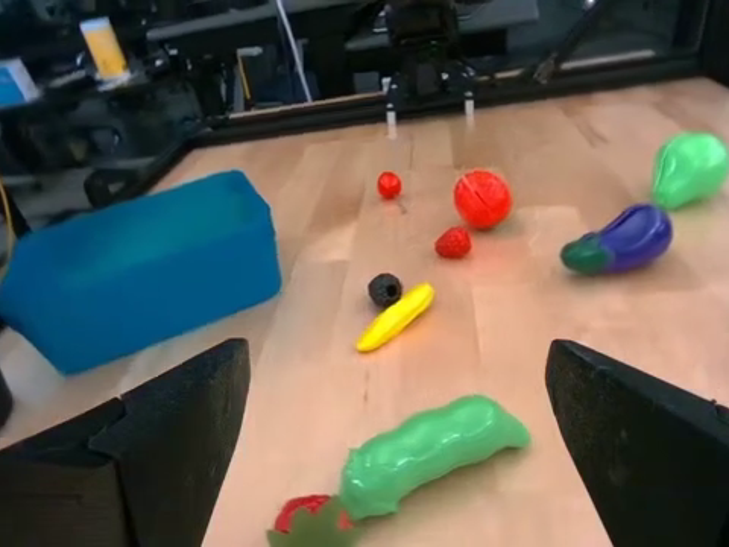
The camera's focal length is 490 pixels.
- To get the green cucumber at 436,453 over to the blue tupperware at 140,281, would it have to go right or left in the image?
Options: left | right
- left
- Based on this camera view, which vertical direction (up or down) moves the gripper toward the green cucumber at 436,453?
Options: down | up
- down
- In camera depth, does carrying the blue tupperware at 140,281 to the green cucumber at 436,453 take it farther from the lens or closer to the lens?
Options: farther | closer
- closer
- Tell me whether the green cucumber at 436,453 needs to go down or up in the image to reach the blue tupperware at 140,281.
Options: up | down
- up
